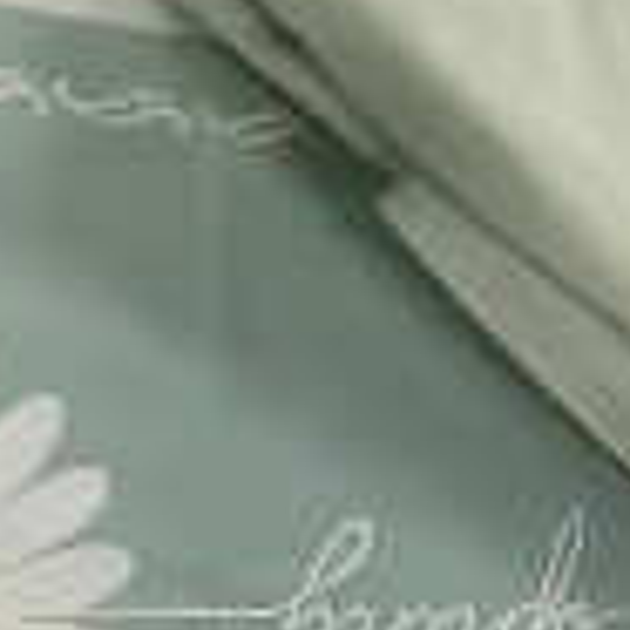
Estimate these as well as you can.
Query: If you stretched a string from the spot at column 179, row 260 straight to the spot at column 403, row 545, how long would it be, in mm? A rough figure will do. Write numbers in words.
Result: Eighty-eight millimetres.
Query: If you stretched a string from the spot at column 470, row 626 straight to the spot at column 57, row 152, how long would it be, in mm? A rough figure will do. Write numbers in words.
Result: One hundred fifty-three millimetres.
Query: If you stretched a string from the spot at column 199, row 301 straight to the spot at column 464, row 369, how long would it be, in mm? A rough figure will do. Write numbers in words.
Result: Seventy-four millimetres.
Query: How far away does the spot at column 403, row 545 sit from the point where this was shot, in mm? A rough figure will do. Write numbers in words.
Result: Three hundred ninety-three millimetres.
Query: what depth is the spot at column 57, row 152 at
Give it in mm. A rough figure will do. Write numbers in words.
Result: Three hundred sixty millimetres.
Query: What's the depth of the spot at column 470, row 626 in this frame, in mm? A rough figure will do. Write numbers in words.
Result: Four hundred millimetres.
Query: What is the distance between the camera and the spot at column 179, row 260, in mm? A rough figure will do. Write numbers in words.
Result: Three hundred seventy-two millimetres.
